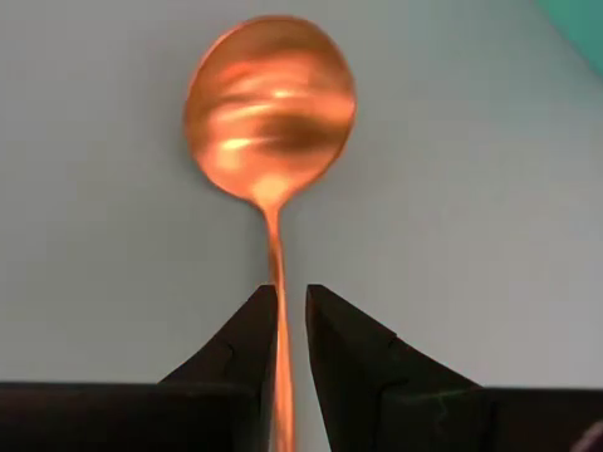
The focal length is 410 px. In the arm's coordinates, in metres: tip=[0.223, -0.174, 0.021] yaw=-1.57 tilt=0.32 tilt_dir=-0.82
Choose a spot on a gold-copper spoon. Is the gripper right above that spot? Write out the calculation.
Gold-copper spoon: at (270, 102)
Going straight down, the gripper lands at: (251, 267)
Error right in the picture: about 0.001 m
Error up in the picture: about 0.056 m
Picture right, in the arm's axes = (cos(yaw), sin(yaw)) = (cos(-1.57), sin(-1.57)) = (0.001, -1.000)
Picture up, in the arm's axes = (-sin(yaw), cos(yaw)) = (1.000, 0.001)
Move = error right * picture right + error up * picture up = 0.001 * (0.001, -1.000) + 0.056 * (1.000, 0.001) = (0.056, -0.001) m
New position = tip + move = (0.223, -0.174) + (0.056, -0.001) = (0.279, -0.175) m
Distance to move = sqrt(0.056^2 + (-0.001)^2) = 0.056 m
Lined up (within 0.02 m)? 0.056 >= 0.02, so no
